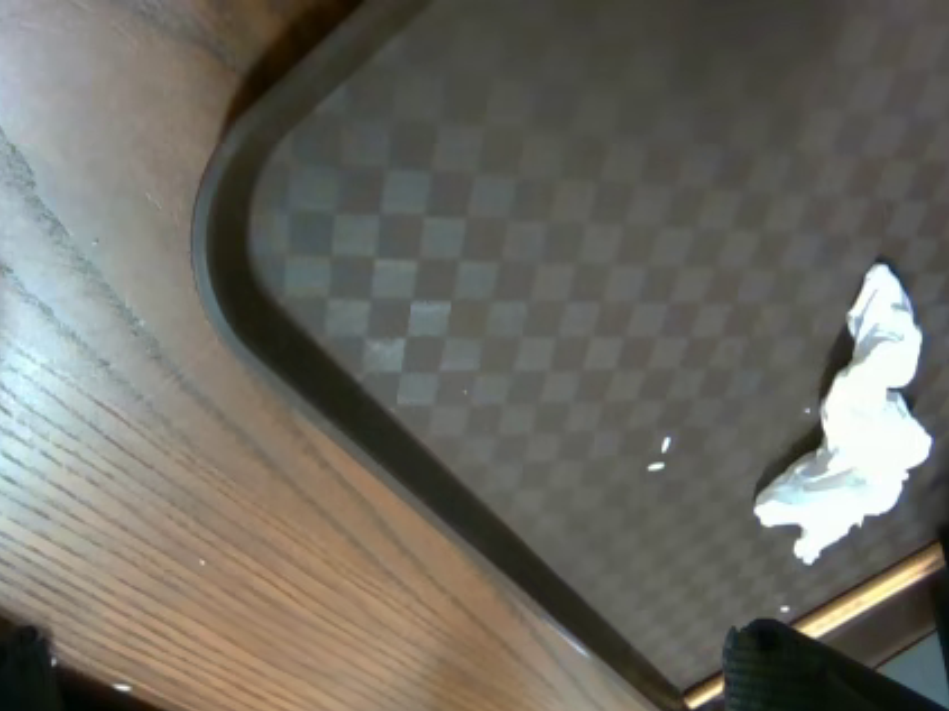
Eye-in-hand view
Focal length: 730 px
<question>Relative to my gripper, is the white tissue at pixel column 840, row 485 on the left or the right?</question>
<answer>right</answer>
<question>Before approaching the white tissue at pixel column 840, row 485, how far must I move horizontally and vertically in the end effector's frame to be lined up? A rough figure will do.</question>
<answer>right: 7 inches and down: 3 inches</answer>
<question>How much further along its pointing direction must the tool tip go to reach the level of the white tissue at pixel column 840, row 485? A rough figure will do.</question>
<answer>7 inches</answer>
